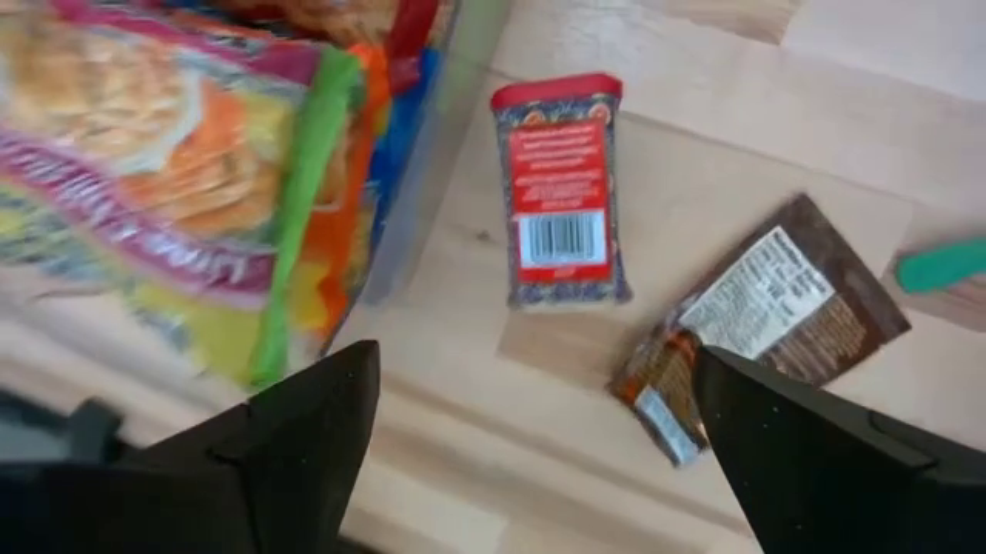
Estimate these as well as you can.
Q: From the fingertips, how far forward (along the gripper axis) is the red lid at (583, 85) (centimetres)? A rough figure will do.
A: 9 centimetres.
Q: Tell me how far the end effector's fingertips are from the brown snack packet at (789, 305). Give it in centimetres. A rough figure will do.
A: 17 centimetres.
Q: Must the jaws be moved left so they line up with the red lid at (583, 85)?
A: Nope.
